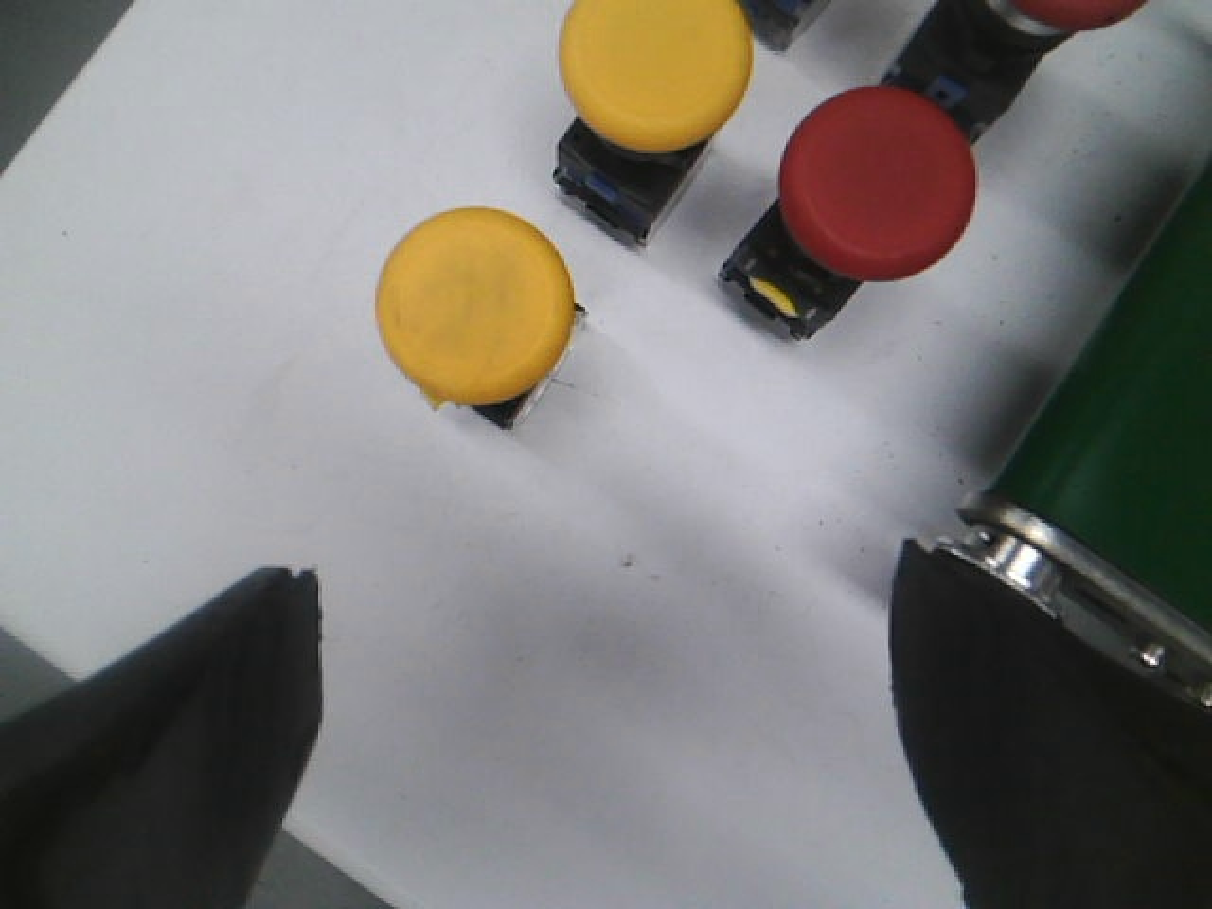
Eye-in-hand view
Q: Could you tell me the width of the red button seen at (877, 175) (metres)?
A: Best guess: 0.038 m.
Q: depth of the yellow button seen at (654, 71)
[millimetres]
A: Its depth is about 184 mm.
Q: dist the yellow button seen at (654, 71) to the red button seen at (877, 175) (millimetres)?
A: Roughly 48 mm.
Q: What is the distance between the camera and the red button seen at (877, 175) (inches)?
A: 7.2 in or so.
